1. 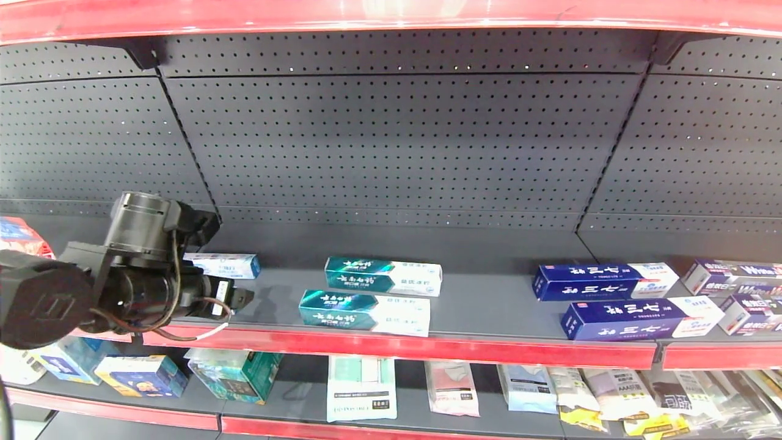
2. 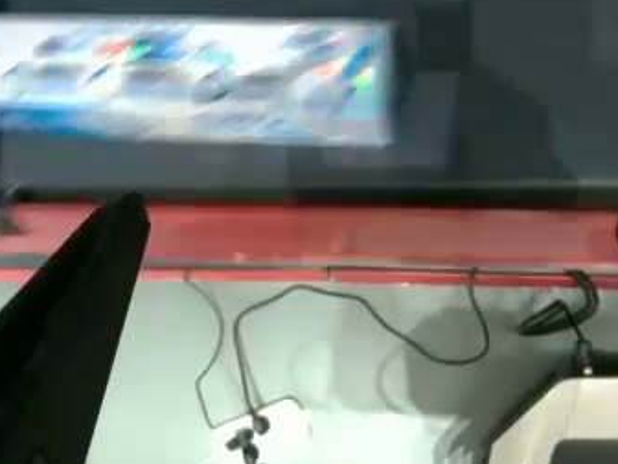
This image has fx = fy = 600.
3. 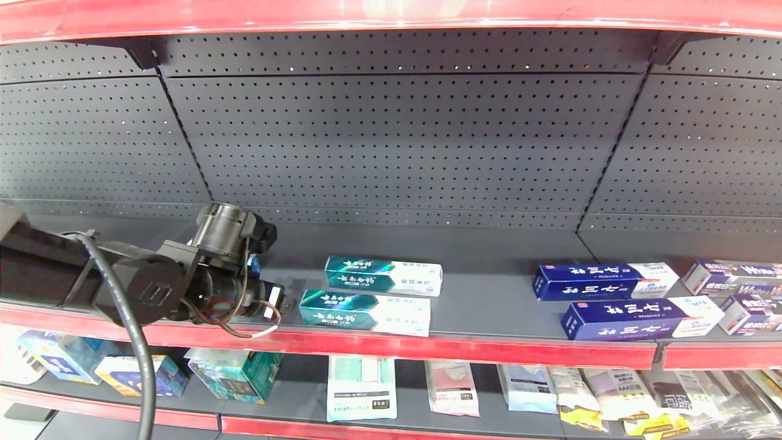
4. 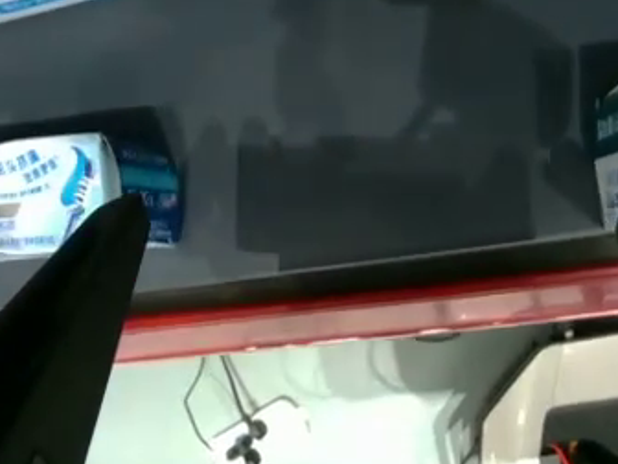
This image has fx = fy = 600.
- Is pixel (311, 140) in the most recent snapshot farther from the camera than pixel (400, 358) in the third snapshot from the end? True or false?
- false
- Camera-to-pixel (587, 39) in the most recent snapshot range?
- 18.0 centimetres
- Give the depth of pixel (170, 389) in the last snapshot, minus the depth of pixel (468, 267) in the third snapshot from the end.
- 86.8 centimetres
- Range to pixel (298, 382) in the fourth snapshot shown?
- 108.2 centimetres
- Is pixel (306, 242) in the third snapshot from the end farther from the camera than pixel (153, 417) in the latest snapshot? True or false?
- false
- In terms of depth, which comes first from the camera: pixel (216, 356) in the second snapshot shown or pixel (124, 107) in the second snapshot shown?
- pixel (124, 107) in the second snapshot shown
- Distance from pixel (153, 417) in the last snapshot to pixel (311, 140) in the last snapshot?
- 104.7 centimetres
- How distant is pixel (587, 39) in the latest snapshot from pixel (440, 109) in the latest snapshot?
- 4.8 centimetres
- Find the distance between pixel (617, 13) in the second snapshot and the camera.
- 22.2 centimetres
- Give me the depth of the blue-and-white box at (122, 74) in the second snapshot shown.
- 22.0 centimetres
